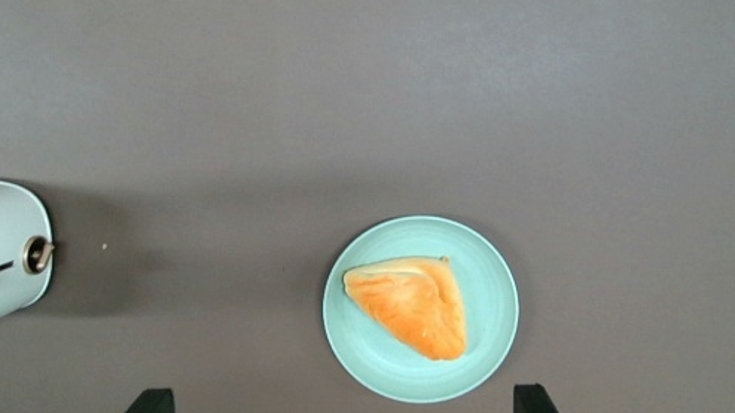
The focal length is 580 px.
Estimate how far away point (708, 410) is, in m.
0.612
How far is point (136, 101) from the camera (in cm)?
58.9
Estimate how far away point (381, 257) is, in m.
0.591
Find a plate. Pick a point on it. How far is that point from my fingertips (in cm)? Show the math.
Where the fingertips would meet: pixel (350, 382), depth ≈ 15.5 cm
Plate: pixel (384, 363), depth ≈ 60.5 cm
Ahead = object depth − fingertip depth = 60.5 − 15.5 = 45.0 cm
Right of the fingertips ≈ 0.8 cm
Down from the fingertips ≈ 13.5 cm
Distance = √(ahead² + right² + down²) = √(45.0² + 0.8² + 13.5²) = 47.0 cm
